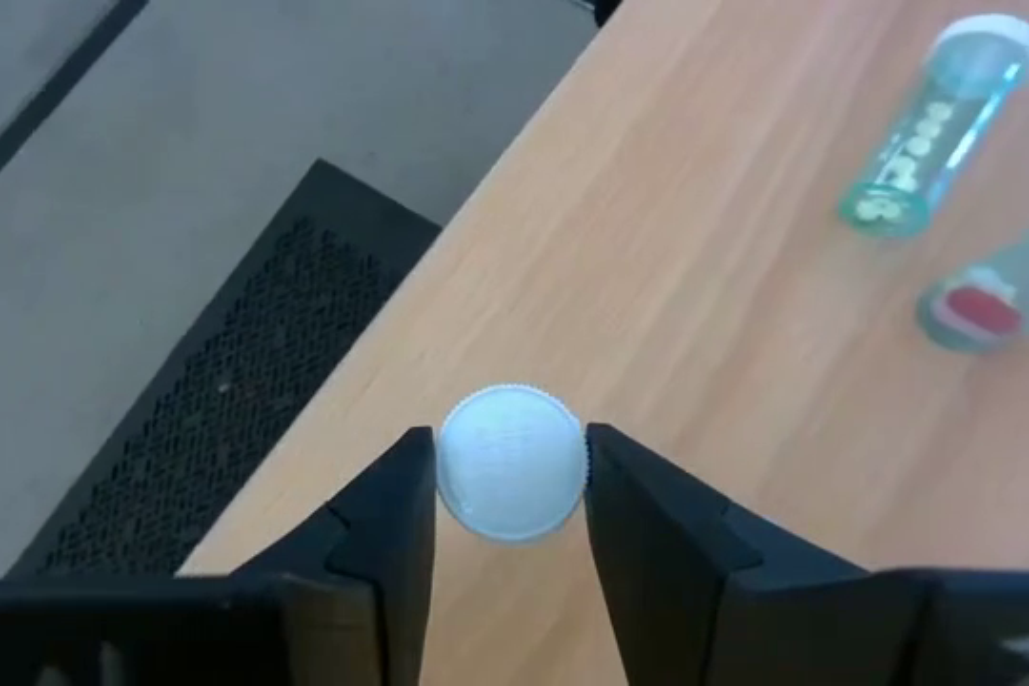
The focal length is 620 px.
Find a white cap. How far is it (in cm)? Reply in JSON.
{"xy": [511, 441], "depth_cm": 10.1}
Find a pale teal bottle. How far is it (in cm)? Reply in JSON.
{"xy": [986, 54], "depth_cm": 17.6}
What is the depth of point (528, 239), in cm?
19.6
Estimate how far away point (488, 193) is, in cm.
20.1
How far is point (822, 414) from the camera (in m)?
0.17
